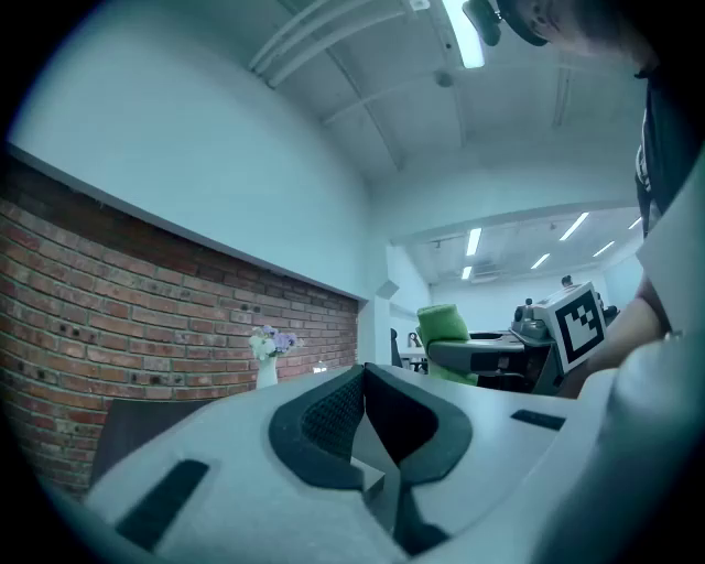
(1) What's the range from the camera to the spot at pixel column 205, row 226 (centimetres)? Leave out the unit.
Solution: 50.7
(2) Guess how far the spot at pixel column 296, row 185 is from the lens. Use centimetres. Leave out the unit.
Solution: 98.2
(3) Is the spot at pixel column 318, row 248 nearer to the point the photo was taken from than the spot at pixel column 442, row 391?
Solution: no
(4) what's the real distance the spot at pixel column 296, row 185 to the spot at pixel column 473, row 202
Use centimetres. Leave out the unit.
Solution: 171.5
